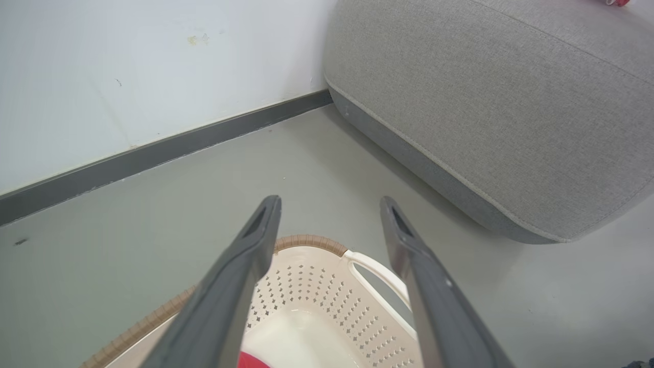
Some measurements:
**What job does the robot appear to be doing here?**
Possibly tidying things into a basket

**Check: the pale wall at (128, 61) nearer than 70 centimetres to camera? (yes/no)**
Yes.

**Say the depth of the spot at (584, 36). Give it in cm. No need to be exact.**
Roughly 26 centimetres.

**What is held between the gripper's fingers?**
Nothing, they look empty

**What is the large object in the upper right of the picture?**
It is a grey fabric-covered piece of furniture, like a sofa or ottoman.

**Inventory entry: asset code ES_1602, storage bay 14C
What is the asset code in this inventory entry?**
ES_1602

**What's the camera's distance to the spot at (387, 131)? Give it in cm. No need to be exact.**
Roughly 47 centimetres.

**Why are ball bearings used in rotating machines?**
They reduce friction between moving parts so that shafts can turn smoothly.

